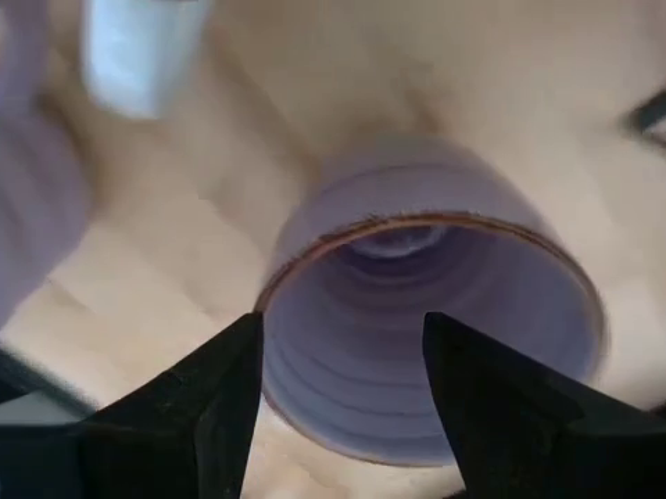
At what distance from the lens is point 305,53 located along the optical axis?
0.167 meters

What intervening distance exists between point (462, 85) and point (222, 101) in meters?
0.093

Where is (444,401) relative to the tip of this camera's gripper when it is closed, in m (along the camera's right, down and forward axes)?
(0.019, 0.012, -0.015)

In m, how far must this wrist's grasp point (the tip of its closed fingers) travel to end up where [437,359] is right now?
0.022

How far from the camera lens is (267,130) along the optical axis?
0.591 feet

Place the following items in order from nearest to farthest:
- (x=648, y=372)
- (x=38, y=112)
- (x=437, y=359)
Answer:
(x=437, y=359) → (x=38, y=112) → (x=648, y=372)

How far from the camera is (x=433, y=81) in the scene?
0.175m

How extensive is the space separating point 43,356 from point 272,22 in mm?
207

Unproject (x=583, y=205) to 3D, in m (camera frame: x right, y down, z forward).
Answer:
(0.111, -0.019, 0.206)

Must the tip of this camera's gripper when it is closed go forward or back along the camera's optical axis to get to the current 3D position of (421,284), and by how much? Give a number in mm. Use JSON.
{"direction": "forward", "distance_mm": 64}

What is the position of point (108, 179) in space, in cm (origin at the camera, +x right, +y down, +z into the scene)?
(-9.5, -3.0, 18.5)

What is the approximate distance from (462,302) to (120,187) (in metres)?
0.146

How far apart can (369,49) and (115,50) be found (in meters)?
0.106

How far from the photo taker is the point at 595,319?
0.125 m

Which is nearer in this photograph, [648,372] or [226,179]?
[226,179]

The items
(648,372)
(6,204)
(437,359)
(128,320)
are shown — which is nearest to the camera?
(437,359)

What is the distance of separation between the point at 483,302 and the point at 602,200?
0.307 feet

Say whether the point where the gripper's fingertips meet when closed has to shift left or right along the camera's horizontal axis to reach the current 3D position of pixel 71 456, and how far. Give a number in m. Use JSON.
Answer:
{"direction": "left", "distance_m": 0.024}

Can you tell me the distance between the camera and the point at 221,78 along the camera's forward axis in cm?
16.9

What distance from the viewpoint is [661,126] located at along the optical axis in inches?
7.48

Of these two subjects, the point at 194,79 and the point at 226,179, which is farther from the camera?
the point at 226,179

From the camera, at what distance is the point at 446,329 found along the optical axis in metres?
0.097

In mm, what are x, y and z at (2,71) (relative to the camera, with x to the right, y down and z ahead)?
(-105, -57, 136)

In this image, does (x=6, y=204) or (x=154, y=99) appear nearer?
(x=154, y=99)

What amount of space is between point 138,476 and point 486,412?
0.192 ft

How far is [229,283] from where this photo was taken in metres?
0.214

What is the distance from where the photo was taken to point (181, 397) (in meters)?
0.063
